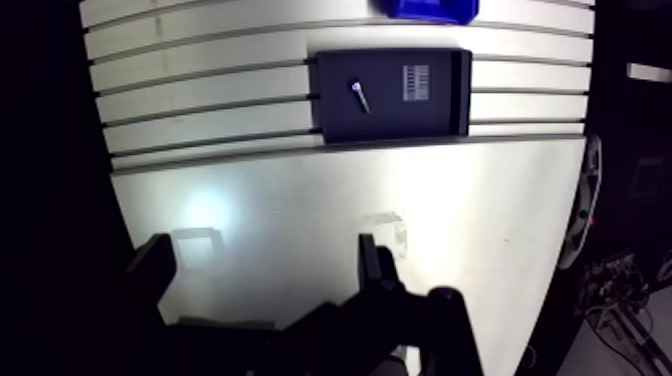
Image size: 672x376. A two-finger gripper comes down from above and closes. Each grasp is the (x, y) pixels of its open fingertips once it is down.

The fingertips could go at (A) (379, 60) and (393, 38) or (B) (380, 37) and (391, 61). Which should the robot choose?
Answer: B

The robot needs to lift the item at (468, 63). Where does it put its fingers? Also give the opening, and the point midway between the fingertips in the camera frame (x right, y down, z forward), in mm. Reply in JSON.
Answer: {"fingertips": [[393, 39], [394, 60]], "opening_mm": 29, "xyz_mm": [84, -201, 487]}

